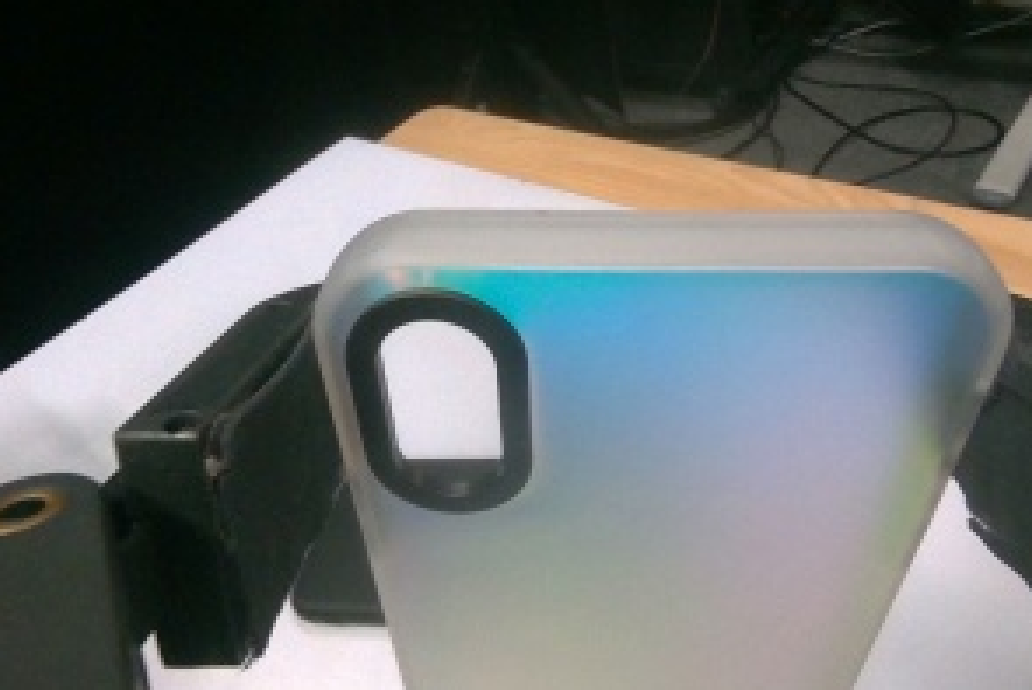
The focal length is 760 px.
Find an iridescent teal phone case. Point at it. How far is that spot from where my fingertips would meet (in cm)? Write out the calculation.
Where the fingertips would meet: pixel (625, 330), depth ≈ 11.2 cm
Iridescent teal phone case: pixel (645, 485), depth ≈ 7.7 cm
Ahead = object depth - fingertip depth = 7.7 - 11.2 = -3.5 cm
Right of the fingertips ≈ -0.1 cm
Down from the fingertips ≈ 1.4 cm
Straight-line distance = sqrt(ahead^2 + right^2 + down^2) = sqrt((-3.5)^2 + (-0.1)^2 + 1.4^2) = 3.8 cm
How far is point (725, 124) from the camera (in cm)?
176.1
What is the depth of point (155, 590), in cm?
6.9
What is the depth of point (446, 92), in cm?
162.3
